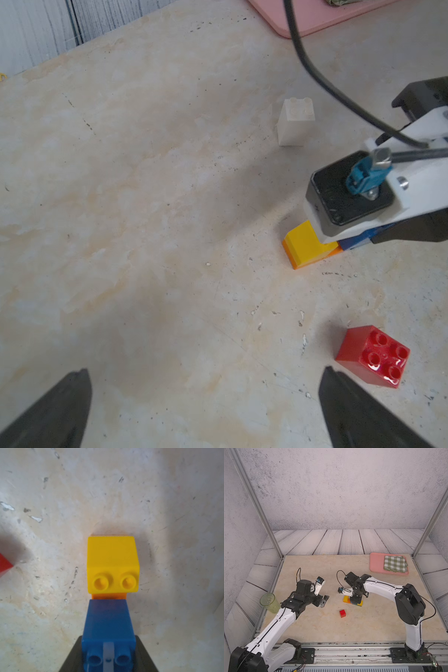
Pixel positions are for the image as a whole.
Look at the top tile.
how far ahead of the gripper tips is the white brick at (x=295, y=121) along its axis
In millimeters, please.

About 238 mm.

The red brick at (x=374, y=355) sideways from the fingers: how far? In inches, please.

Right 5.4 in.

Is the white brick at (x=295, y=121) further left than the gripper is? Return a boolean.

False

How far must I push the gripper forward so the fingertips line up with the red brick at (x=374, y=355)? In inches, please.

About 2.8 in.

